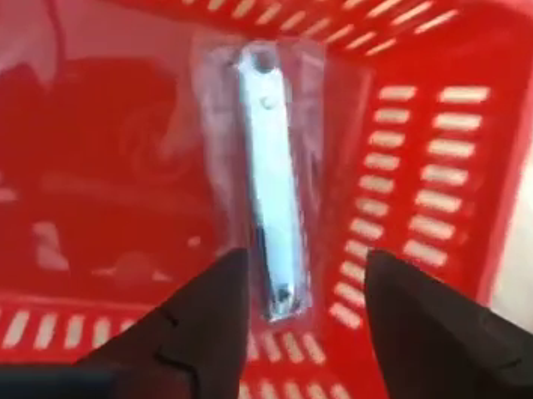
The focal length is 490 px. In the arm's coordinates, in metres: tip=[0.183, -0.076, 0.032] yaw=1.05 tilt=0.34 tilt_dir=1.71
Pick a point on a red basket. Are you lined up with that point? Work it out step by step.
Red basket: at (426, 136)
Going straight down, the gripper lands at: (281, 234)
Offset right in the image ≈ 0.036 m
Offset up in the image ≈ 0.028 m
Image right, in the arm's axes = (cos(yaw), sin(yaw)) = (cos(1.05), sin(1.05)) = (0.498, 0.867)
Image up, in the arm's axes = (-sin(yaw), cos(yaw)) = (-0.867, 0.498)
Move = offset right × image right + offset up × image up = 0.036 × (0.498, 0.867) + 0.028 × (-0.867, 0.498) = (-0.006, 0.045) m
New position = tip + move = (0.183, -0.076) + (-0.006, 0.045) = (0.177, -0.031) m
Distance to move = √((-0.006)² + 0.045²) = 0.045 m
Lined up (within 0.02 m)? 0.045 ≥ 0.02, so no
